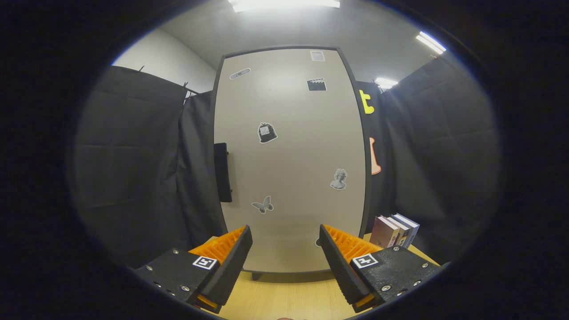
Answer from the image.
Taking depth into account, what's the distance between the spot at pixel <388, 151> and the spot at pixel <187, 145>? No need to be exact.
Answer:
1428 millimeters
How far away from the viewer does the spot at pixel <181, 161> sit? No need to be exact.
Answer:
872 millimeters
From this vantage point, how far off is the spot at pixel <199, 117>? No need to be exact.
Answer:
896 millimeters
